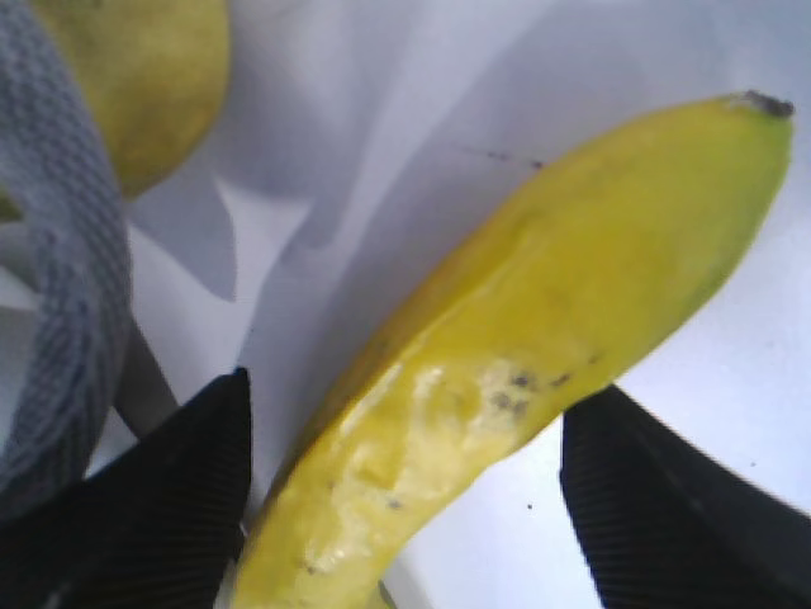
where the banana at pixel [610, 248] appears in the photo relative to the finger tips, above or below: above
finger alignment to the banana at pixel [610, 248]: 0.030 m to the right / 0.040 m up
